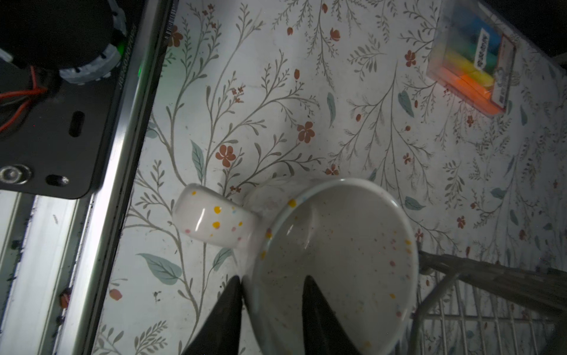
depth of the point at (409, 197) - 0.232 meters.
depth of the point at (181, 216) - 0.079 meters.
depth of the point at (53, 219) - 0.131 meters.
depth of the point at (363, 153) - 0.211 meters.
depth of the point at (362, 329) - 0.108 meters.
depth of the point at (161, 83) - 0.150 meters.
